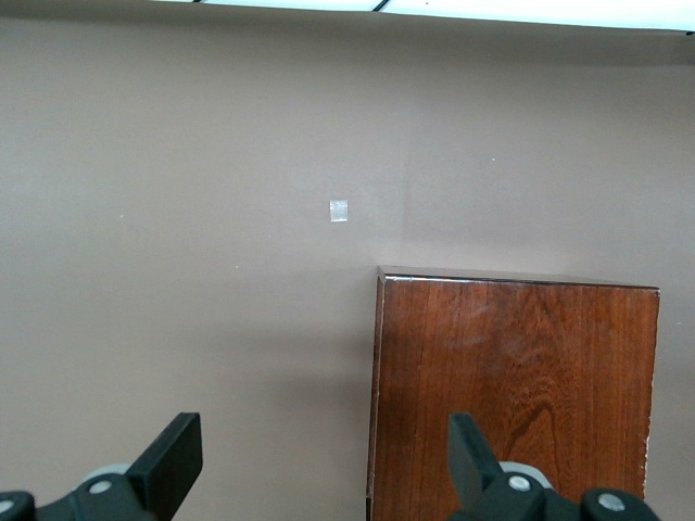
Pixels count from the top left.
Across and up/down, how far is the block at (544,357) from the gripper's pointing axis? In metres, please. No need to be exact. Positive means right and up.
[0.19, -0.04]
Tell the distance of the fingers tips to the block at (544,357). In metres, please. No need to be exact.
0.30
